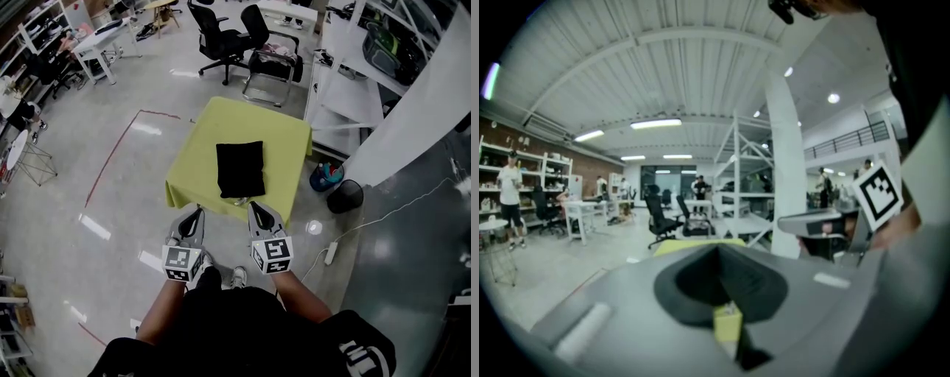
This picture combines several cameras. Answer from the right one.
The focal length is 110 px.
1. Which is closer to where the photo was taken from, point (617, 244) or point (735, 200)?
Point (735, 200) is nearer the lens.
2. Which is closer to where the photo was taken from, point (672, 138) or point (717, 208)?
Point (717, 208) is nearer the lens.
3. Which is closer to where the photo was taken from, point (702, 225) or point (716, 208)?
Point (702, 225) is nearer the lens.
